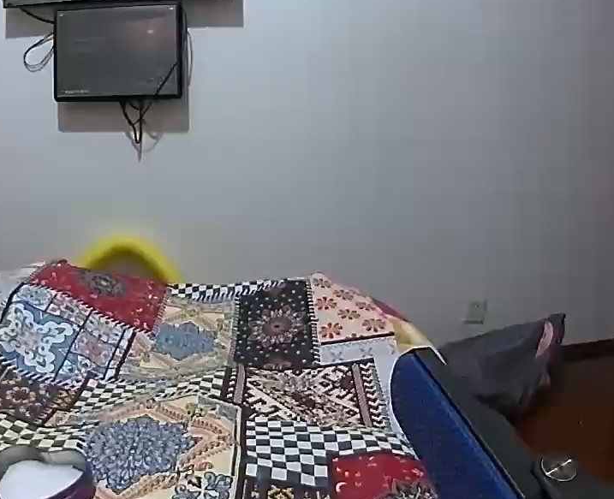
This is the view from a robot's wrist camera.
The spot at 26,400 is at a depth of 627 millimeters.
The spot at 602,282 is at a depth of 1949 millimeters.
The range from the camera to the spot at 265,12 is 1501 millimeters.
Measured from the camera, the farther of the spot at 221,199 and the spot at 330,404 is the spot at 221,199.
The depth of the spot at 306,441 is 555 millimeters.
